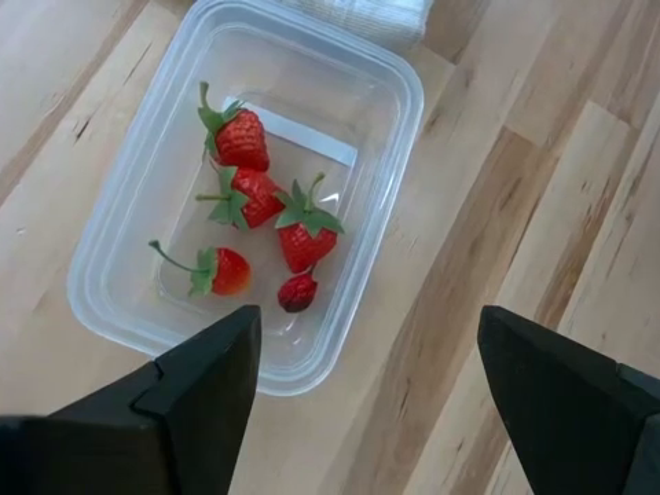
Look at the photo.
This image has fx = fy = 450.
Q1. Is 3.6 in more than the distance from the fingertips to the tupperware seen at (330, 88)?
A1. No

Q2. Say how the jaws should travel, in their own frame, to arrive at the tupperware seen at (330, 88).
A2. Left 0.6 in / up 2.2 in / forward 7.6 in

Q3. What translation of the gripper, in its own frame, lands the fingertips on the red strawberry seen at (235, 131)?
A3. Left 2.5 in / up 1.4 in / forward 5.4 in

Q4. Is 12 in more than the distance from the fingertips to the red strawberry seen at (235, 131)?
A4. Yes

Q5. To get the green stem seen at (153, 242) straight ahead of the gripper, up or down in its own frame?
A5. Down

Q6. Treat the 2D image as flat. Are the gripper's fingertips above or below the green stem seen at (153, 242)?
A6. Below

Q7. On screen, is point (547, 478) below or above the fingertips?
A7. Below

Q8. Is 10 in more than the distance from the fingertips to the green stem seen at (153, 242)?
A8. Yes

